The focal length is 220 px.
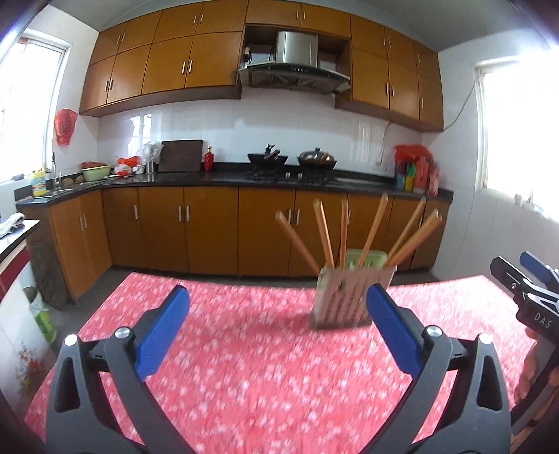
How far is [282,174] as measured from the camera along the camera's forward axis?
1.634 metres

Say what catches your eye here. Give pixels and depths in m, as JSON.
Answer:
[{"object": "red cloth", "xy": [245, 384], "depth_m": 0.250}]

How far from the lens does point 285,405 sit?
219 mm

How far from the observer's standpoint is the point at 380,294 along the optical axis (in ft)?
0.311

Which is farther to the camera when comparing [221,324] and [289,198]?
[289,198]

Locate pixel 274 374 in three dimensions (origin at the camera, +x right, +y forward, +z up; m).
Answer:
(-0.007, 0.273, -0.224)

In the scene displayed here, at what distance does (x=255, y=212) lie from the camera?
1444 millimetres

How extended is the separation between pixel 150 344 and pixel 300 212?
4.712 ft

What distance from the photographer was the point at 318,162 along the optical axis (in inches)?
61.58

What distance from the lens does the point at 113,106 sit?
1284mm

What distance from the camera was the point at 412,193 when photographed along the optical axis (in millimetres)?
1592

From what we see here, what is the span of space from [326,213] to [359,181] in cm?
71.2

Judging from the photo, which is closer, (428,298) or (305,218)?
(428,298)

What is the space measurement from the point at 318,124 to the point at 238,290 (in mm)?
1808

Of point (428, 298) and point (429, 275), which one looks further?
point (429, 275)

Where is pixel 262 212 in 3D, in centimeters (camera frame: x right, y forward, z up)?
(-11.3, 145.1, 10.4)

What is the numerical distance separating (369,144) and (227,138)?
1392 mm

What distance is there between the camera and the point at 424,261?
1.759 metres
